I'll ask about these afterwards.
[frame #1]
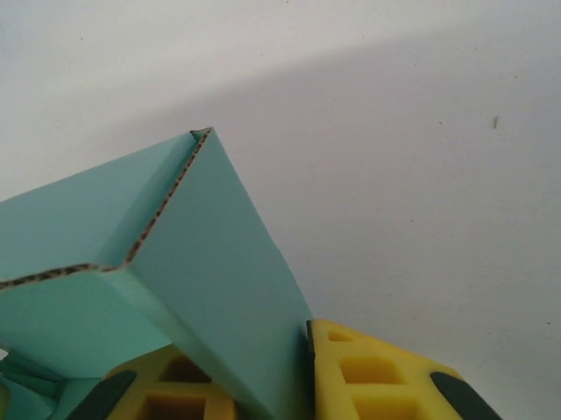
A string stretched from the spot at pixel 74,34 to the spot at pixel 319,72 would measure 24.0 centimetres.
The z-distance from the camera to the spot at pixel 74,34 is 27.8 centimetres.
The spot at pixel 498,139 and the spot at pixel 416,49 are 4.7 centimetres apart.
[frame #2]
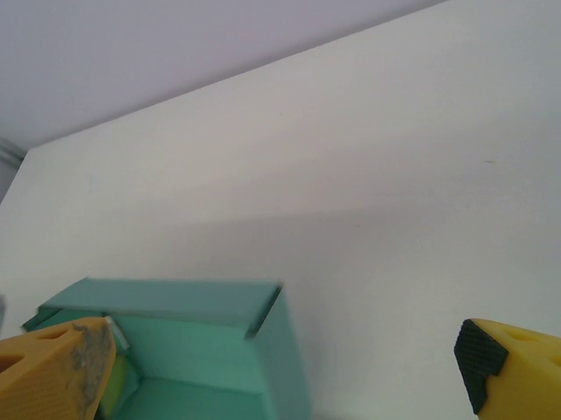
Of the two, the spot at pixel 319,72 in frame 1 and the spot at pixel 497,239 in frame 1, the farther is the spot at pixel 319,72 in frame 1.
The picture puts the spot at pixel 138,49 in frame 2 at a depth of 49.5 centimetres.
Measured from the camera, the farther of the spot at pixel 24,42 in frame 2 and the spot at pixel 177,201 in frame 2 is the spot at pixel 24,42 in frame 2.
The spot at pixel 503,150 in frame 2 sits 29.0 centimetres from the camera.
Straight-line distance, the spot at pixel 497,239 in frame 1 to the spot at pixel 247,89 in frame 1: 12.8 centimetres.
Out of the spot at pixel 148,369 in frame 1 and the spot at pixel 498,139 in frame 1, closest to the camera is the spot at pixel 148,369 in frame 1.
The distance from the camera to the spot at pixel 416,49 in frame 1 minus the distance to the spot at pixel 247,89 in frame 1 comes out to -4.1 centimetres.
